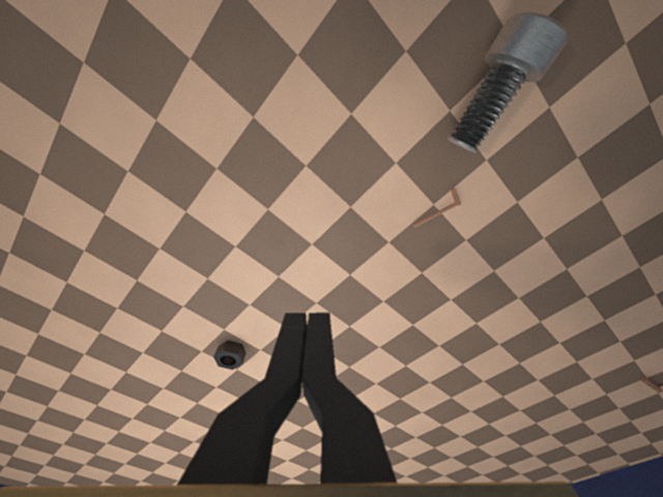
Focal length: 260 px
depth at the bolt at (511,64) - 5.2 in.
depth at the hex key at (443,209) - 7.6 in.
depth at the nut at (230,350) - 10.1 in.
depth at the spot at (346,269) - 8.8 in.
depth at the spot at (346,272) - 8.9 in.
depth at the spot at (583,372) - 11.6 in.
